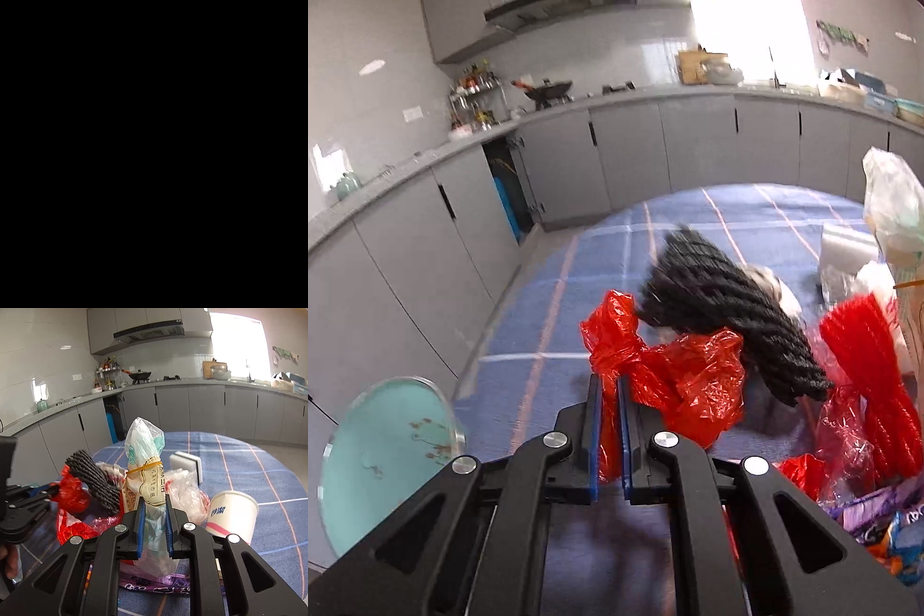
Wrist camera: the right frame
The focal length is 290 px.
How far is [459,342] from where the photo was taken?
0.941 metres

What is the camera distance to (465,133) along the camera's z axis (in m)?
1.272

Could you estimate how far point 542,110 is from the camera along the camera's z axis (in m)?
1.345

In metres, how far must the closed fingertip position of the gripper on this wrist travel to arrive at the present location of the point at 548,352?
0.097

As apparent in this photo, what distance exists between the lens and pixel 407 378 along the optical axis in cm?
23.6

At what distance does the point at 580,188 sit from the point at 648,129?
544 mm

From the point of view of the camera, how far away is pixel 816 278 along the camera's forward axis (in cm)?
23.4

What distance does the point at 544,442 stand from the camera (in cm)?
7.5

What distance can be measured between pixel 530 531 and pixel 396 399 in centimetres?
30.9

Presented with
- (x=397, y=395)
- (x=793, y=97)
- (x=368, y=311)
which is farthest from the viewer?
(x=793, y=97)

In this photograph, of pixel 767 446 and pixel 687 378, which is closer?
pixel 687 378

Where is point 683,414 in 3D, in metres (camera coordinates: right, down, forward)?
(0.026, 0.040, 0.103)

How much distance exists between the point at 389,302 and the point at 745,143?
1817mm

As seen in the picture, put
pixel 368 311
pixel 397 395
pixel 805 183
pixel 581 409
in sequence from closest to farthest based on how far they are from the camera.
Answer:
pixel 581 409 < pixel 397 395 < pixel 368 311 < pixel 805 183

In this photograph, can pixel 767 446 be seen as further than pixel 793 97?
No

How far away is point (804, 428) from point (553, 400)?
0.525 ft

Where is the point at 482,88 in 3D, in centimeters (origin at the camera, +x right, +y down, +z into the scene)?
(-93.4, -157.8, 148.6)

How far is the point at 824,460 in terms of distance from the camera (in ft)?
0.338

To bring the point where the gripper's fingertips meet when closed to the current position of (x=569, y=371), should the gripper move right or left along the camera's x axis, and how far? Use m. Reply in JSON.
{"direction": "left", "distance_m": 0.028}

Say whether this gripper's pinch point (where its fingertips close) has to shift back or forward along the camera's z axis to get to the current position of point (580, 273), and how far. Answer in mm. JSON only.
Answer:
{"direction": "forward", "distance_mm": 157}

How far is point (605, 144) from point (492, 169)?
2.268 ft

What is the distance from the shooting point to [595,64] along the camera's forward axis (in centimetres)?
151.0

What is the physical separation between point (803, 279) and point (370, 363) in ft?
2.857

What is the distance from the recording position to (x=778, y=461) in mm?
128

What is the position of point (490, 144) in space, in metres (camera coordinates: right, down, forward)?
(-0.742, -0.986, 1.433)

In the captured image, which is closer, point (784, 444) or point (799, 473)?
point (799, 473)

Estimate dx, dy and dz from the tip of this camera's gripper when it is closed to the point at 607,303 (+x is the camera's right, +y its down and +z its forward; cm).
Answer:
(0.0, -3.8, 0.9)
